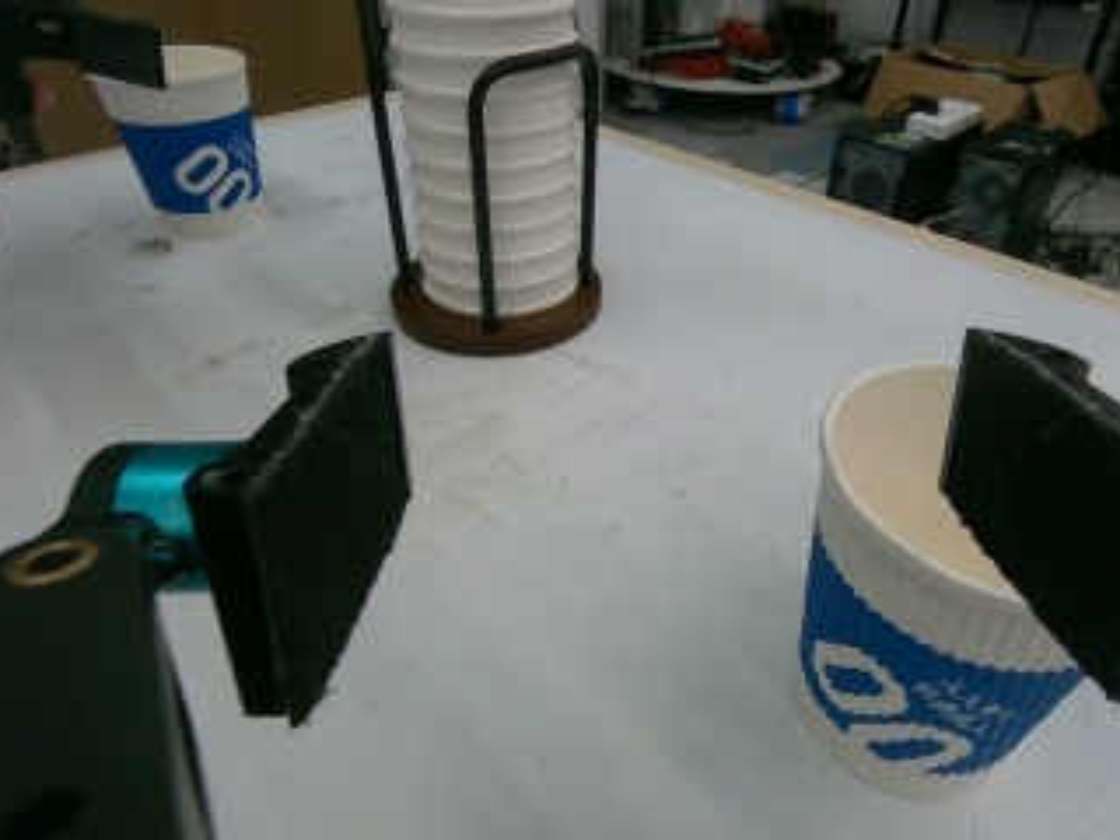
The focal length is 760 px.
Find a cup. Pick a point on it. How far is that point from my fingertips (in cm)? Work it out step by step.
Where the fingertips would meet: pixel (676, 463), depth ≈ 11.2 cm
Cup: pixel (939, 673), depth ≈ 15.4 cm
Ahead = object depth - fingertip depth = 15.4 - 11.2 = 4.2 cm
Right of the fingertips ≈ 5.7 cm
Down from the fingertips ≈ 4.5 cm
Total distance = √(ahead² + right² + down²) = √(4.2² + 5.7² + 4.5²) = 8.4 cm
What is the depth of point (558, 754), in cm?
20.3
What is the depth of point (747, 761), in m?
0.203
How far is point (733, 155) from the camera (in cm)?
252.8
